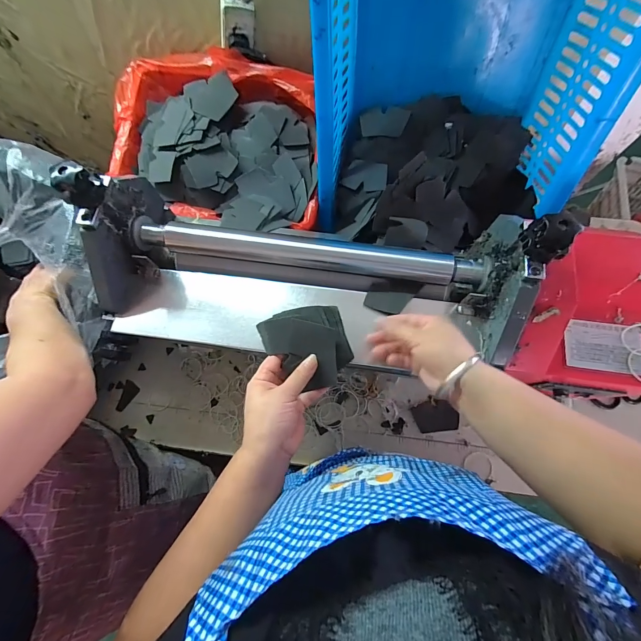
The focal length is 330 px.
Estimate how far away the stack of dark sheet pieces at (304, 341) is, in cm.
37.2
